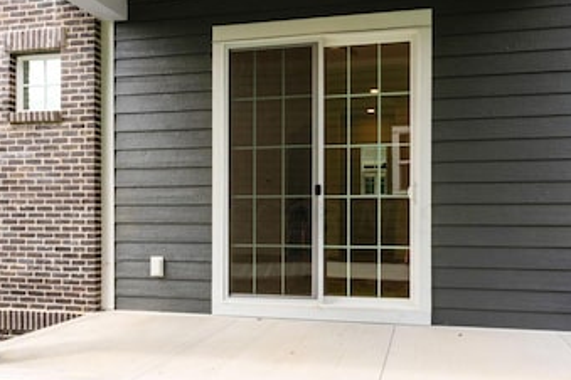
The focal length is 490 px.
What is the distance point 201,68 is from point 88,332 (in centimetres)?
215

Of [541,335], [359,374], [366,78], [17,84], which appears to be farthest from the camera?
[17,84]

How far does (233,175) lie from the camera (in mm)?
4006

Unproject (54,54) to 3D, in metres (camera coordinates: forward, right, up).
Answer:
(4.42, -1.91, 1.13)

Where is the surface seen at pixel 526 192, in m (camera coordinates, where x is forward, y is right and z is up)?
(3.30, 1.70, -0.02)

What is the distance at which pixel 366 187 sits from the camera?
3704 mm

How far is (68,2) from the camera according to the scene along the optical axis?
435cm

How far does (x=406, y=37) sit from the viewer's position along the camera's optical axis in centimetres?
362

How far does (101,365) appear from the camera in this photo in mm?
2729

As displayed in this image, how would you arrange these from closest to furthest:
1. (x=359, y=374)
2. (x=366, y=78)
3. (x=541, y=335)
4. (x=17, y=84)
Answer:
(x=359, y=374) → (x=541, y=335) → (x=366, y=78) → (x=17, y=84)

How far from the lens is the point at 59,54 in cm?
439

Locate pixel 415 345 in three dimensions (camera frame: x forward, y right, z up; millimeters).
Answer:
(2947, 818, -976)

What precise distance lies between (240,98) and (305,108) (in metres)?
0.56

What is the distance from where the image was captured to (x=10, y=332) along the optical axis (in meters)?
4.34

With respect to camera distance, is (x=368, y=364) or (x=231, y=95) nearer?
(x=368, y=364)

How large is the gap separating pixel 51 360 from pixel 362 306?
2.03 metres

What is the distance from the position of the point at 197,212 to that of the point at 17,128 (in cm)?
173

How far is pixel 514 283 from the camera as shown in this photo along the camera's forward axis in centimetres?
329

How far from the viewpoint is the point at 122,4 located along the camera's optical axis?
4.20 m

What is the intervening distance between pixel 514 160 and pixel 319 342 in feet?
6.08

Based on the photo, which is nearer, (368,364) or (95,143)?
(368,364)

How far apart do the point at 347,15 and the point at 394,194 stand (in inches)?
54.1

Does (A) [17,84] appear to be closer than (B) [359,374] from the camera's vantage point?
No
